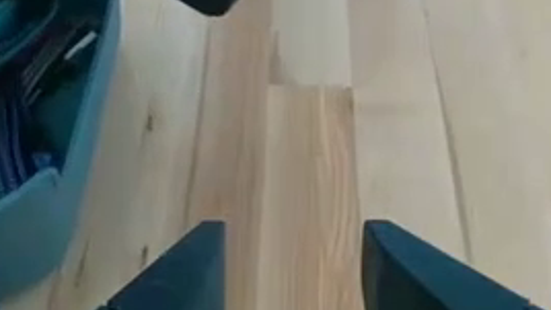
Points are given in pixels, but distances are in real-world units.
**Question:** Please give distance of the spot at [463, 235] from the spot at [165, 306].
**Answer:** Roughly 24.4 cm.

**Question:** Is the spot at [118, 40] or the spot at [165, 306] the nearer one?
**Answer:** The spot at [165, 306].

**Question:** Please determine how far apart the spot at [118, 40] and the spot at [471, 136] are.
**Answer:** Roughly 18.8 cm.

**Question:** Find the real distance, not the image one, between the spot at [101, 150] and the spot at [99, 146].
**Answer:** Roughly 0.3 cm.

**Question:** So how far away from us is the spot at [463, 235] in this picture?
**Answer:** Roughly 29.8 cm.

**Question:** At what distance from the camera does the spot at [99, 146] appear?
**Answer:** Roughly 32.9 cm.

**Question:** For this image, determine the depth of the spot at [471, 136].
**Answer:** Roughly 33.3 cm.

